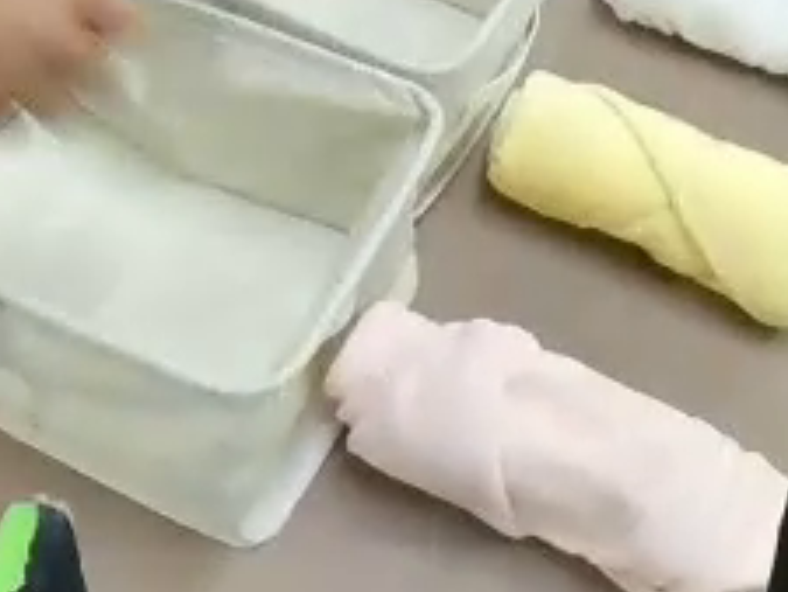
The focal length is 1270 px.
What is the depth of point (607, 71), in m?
0.885
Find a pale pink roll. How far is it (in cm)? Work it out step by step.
Pixel: (467, 415)
Edges: (516, 539), (598, 377)
Apparent span = √((598 − 516)² + (539 − 377)²) = 182 px
Real span ≈ 9.2 cm
Depth = focal length × real span / apparent span = 1270 × 9.2 / 182 = 64.2 cm
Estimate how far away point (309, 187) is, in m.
0.726
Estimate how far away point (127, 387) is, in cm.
54.0
